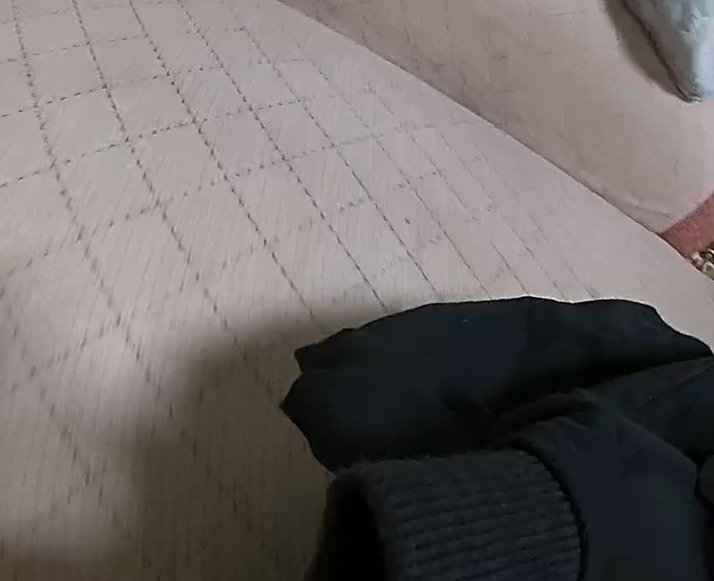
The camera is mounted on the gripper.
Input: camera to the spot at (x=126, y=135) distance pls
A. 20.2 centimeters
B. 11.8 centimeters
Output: A
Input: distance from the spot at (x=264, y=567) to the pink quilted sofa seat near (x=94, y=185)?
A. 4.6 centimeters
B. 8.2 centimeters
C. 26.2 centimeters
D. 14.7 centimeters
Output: D
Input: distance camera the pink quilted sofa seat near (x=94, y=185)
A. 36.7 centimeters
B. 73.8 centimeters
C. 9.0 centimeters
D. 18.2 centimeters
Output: D
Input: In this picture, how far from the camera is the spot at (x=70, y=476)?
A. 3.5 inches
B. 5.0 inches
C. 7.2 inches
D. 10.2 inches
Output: B
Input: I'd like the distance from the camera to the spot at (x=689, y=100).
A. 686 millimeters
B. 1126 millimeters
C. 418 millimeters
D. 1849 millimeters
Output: C
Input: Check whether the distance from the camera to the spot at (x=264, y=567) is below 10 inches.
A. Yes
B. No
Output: A
